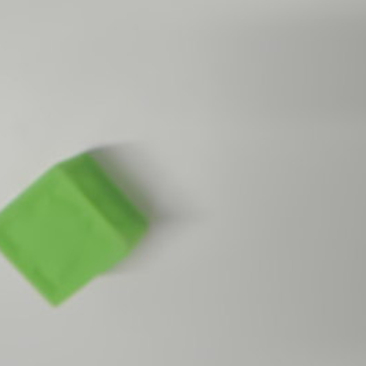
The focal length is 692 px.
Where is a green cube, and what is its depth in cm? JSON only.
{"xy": [63, 228], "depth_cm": 35.5}
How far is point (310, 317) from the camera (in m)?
0.418
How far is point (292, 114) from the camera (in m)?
0.384
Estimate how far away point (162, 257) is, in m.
0.409
